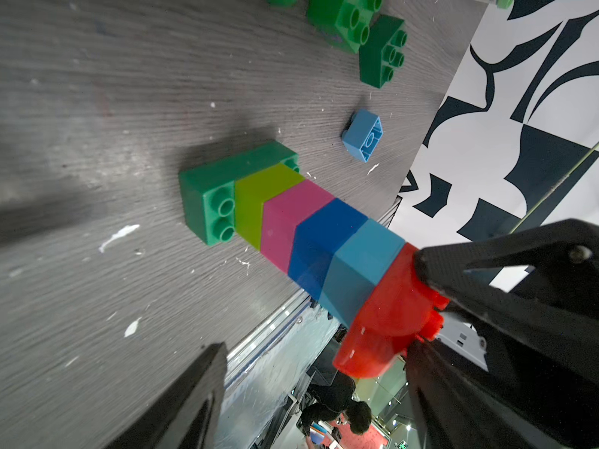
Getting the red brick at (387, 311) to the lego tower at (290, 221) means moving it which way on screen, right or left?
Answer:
left
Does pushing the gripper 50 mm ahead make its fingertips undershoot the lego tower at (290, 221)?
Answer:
no
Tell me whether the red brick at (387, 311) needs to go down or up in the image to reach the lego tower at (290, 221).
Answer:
up
